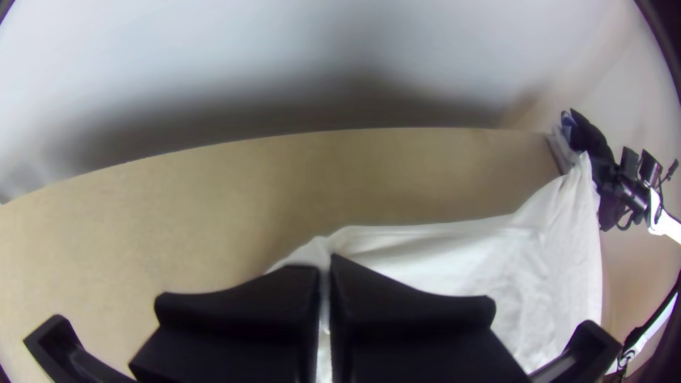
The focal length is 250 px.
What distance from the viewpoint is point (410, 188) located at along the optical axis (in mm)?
183

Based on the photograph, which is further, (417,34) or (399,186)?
(417,34)

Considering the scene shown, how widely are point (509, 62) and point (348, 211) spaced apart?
0.642 m

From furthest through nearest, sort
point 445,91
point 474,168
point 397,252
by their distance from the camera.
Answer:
point 445,91
point 474,168
point 397,252

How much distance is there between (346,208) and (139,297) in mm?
139

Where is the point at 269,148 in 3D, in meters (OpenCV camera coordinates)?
(-0.037, -0.033, 0.166)

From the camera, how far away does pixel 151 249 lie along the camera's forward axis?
0.112 metres

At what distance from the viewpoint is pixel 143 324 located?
9.2 cm

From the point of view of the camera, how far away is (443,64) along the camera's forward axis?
398mm

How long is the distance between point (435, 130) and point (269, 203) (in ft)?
0.618

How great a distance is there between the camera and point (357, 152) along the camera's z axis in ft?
0.607

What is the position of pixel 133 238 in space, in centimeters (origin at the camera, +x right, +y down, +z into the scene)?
(-11.3, 2.5, 11.1)

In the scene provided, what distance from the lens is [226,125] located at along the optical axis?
374 millimetres

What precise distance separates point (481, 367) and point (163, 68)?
38.0 centimetres

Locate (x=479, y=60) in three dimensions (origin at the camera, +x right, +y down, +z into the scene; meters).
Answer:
(0.351, -0.304, 0.403)

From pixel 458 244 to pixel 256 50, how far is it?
1.060 feet

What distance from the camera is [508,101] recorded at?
0.589 metres

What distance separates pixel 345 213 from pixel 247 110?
29.0 centimetres

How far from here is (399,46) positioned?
338 mm

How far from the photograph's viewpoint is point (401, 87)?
1.410 ft

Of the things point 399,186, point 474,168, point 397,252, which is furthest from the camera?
point 474,168

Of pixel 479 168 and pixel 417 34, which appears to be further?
pixel 417 34

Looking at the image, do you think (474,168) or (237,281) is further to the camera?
(474,168)
